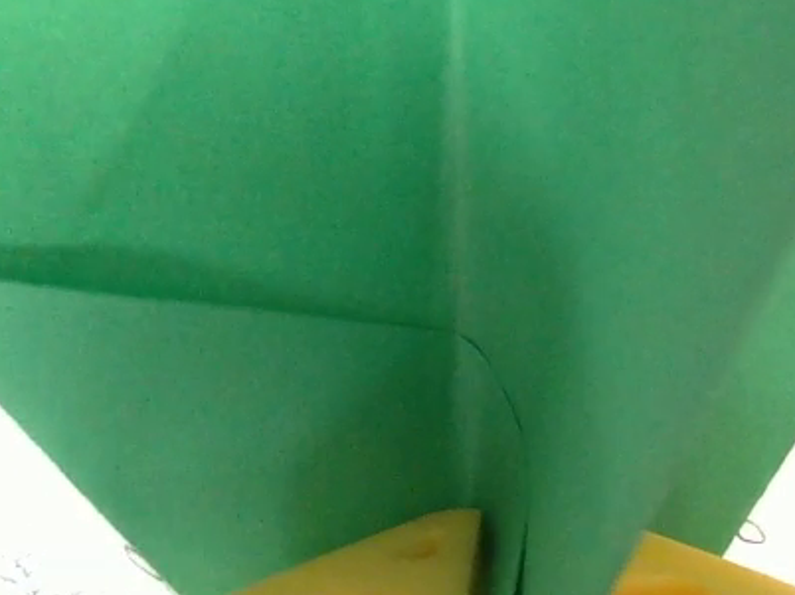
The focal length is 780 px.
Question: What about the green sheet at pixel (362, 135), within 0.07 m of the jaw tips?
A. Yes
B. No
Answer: A.

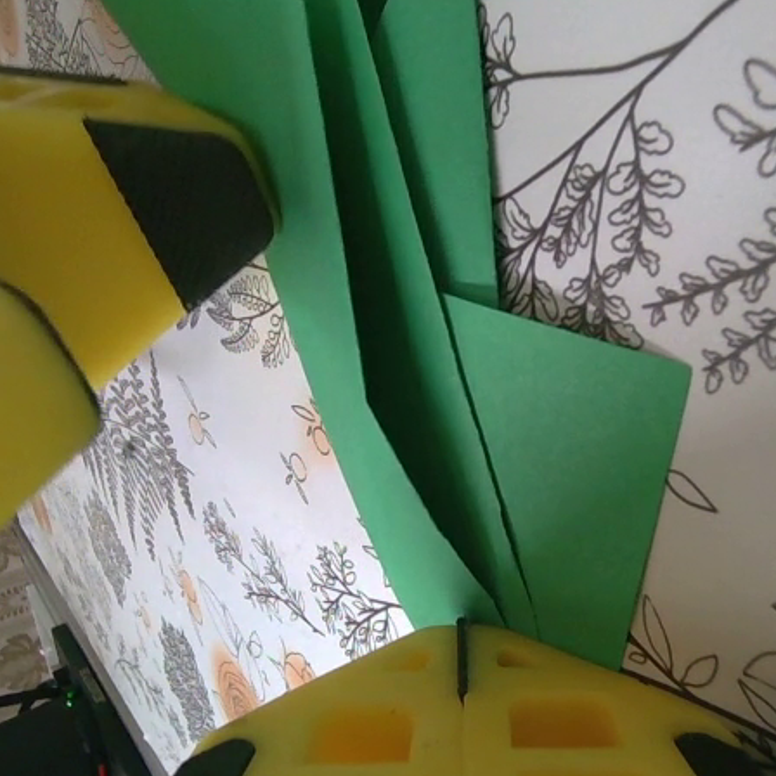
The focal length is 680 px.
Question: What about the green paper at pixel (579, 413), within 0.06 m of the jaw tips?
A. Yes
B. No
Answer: A.

